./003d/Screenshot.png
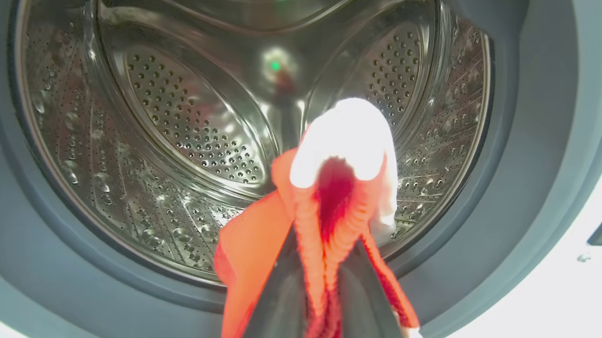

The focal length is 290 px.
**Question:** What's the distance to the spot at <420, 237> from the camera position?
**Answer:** 8.8 inches

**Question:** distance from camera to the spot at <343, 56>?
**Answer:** 14.4 inches

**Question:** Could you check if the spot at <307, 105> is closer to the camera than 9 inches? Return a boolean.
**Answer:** False

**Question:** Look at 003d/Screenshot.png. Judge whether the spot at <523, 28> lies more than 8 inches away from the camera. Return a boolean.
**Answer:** False

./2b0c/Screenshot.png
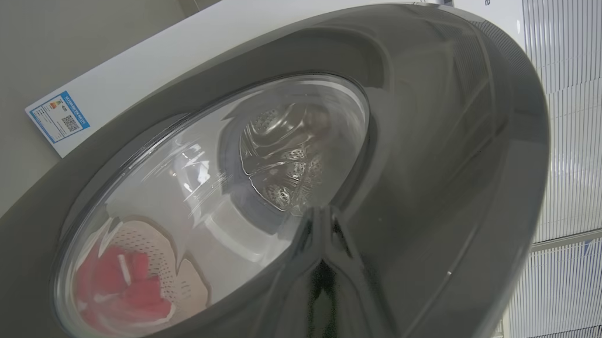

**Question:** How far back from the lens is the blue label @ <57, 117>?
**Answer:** 19.8 inches

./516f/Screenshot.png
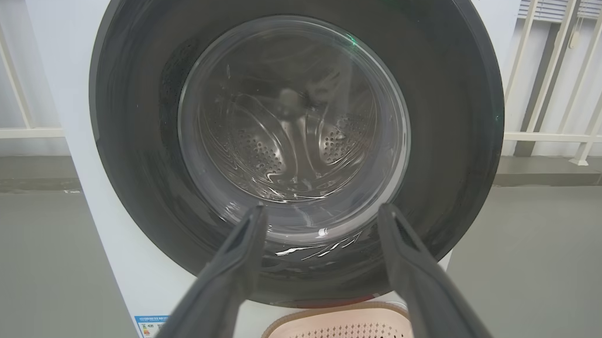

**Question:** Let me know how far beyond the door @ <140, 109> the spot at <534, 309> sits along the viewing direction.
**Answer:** 11.7 inches

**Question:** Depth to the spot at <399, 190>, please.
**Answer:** 15.3 inches

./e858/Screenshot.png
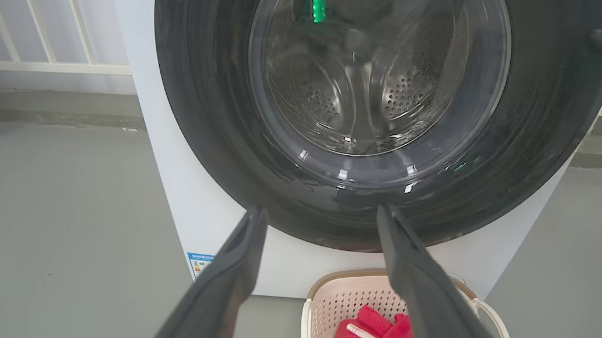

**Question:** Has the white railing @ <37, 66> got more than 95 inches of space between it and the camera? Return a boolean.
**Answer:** False

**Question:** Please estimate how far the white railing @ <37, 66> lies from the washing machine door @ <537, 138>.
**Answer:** 59.5 inches

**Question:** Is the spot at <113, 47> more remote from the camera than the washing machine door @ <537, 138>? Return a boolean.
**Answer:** True

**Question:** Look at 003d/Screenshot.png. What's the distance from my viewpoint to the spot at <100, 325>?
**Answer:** 6.9 inches

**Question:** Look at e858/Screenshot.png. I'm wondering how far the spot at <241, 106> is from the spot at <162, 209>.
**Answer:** 22.9 inches

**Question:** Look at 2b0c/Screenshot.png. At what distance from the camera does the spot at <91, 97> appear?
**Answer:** 18.7 inches

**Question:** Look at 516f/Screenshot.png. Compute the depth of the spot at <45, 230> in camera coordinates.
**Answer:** 36.8 inches

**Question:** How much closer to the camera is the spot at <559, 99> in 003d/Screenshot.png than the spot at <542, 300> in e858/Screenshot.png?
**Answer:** 17.9 inches

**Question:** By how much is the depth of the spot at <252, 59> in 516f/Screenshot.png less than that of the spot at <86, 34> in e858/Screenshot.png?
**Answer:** 26.0 inches

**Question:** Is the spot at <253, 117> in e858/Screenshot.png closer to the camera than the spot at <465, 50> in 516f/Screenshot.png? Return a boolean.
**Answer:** False

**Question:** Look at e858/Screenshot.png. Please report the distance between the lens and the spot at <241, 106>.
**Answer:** 13.8 inches

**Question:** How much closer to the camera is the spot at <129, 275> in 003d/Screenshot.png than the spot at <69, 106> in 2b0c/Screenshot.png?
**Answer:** 10.8 inches

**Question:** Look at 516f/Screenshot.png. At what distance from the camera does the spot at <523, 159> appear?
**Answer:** 54.6 inches

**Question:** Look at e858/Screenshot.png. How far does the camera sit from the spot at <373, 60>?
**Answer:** 13.3 inches

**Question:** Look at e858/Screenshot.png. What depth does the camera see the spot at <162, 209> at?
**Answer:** 31.8 inches

